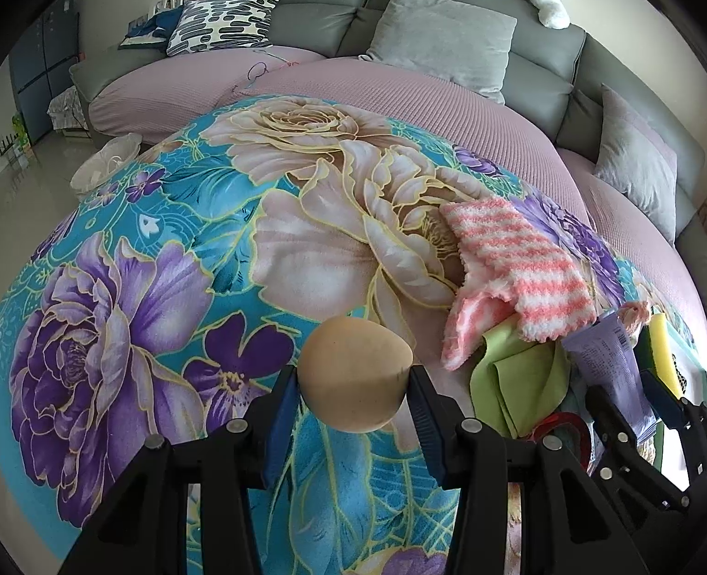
Give the depth of the point at 321,398 relative to the camera. Tell me briefly.
=> 10.7cm, roughly.
If you stretched a string from the point at 529,356 straight to the point at 395,367, how long would it be? Tell me briefly.
=> Somewhere around 11.2cm.
What's the camera's distance to the point at 374,250? Tell me briefly.
=> Roughly 19.5cm from the viewpoint.
Guess how far the point at 395,367 is from the lens. Tell me briefly.
=> 10.8cm or so.
Give the depth of the point at 464,222 relative to the camera. Tell me briefly.
=> Depth: 21.0cm.
